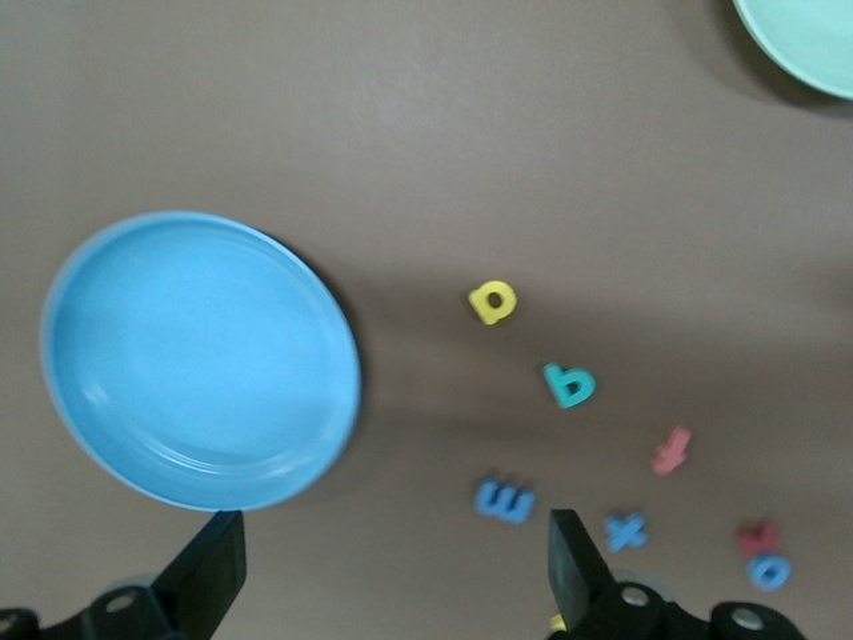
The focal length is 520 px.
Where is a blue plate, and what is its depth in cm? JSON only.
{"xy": [200, 356], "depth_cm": 34.2}
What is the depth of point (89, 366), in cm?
34.0
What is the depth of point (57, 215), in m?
0.325
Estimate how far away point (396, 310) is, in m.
0.334
